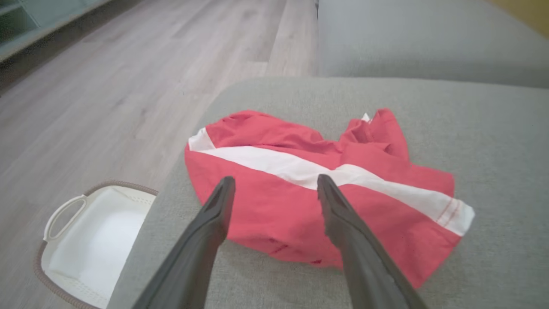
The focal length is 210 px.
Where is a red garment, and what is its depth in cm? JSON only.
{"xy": [266, 128], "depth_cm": 22.9}
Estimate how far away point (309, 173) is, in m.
0.177
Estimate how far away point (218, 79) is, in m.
1.061
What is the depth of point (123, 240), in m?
0.476
